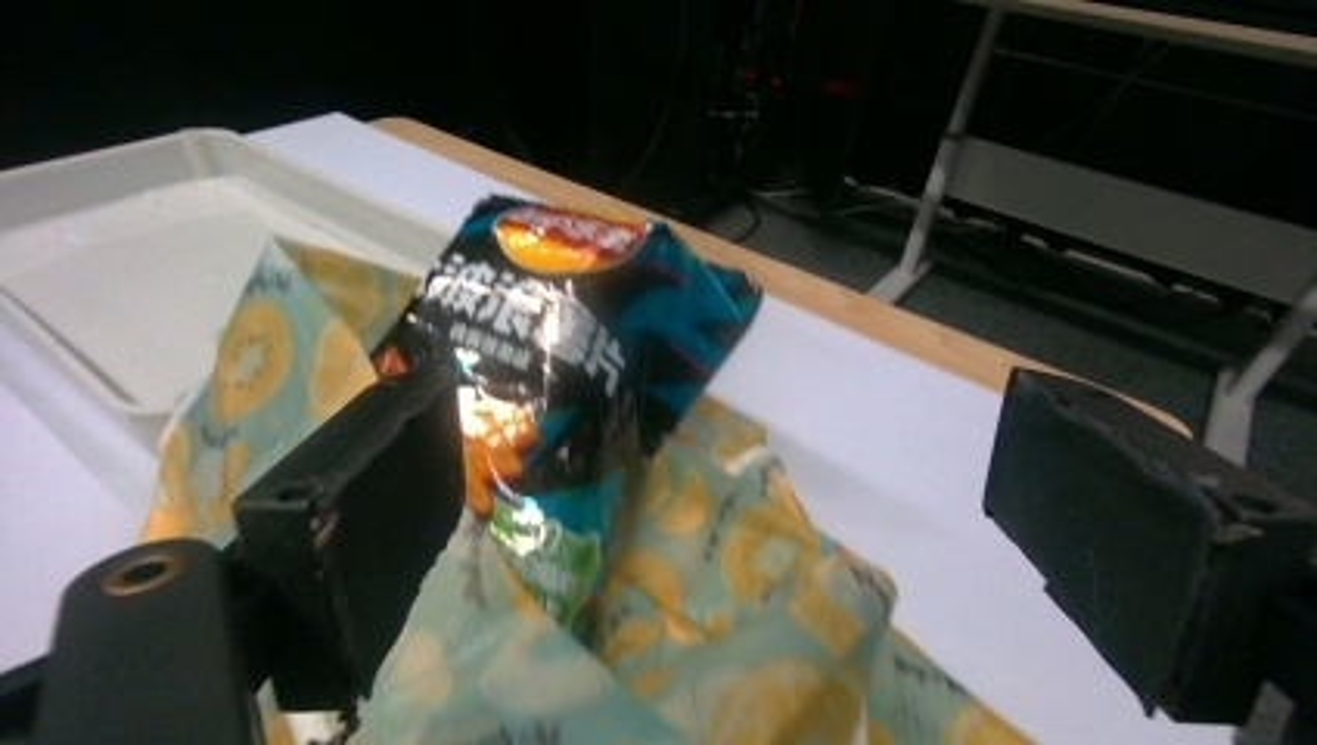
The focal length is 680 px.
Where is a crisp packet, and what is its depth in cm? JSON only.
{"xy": [591, 318], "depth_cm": 25.8}
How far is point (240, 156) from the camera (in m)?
0.547
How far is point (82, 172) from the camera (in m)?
0.489
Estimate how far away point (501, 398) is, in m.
0.244
